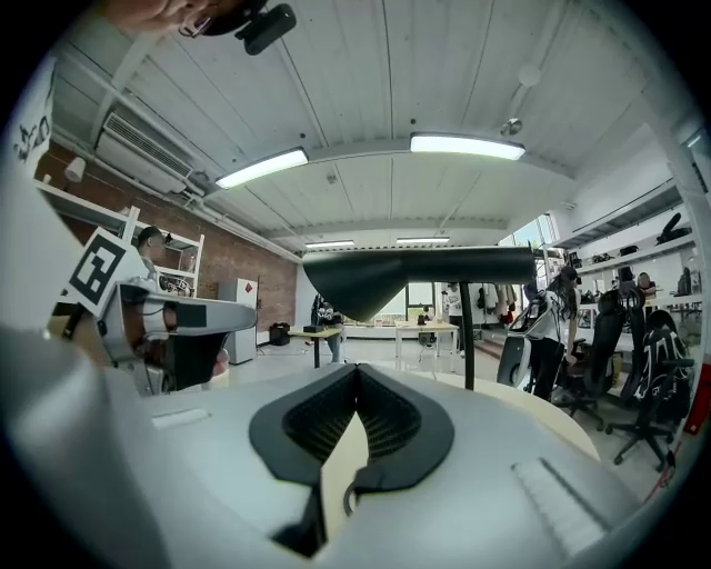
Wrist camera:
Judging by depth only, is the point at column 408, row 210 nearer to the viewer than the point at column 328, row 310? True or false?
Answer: false
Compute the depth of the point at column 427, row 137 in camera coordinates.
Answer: 3 feet
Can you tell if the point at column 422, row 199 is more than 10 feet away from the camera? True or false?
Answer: false
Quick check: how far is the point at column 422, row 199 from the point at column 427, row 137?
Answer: 4 feet
